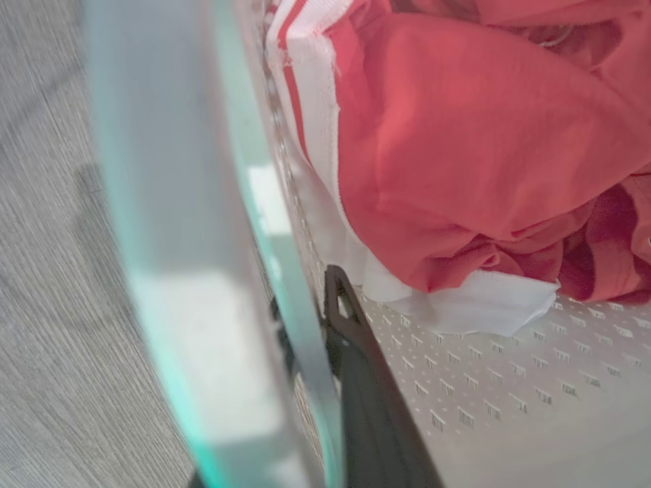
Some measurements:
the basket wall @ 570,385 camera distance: 144 mm.
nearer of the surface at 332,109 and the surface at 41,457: The surface at 332,109.
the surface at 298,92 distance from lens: 111 mm.
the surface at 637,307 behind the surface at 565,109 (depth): 46 mm.
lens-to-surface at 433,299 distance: 166 mm.
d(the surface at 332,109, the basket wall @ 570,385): 155 mm.
